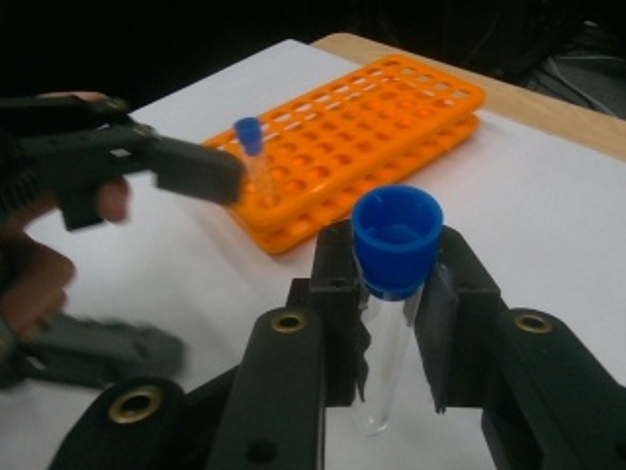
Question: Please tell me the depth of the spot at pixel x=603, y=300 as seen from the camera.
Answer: 26.1 centimeters

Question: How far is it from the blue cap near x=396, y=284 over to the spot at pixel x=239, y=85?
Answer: 50.8 centimeters

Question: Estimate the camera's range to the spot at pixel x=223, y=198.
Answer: 19.9 centimeters

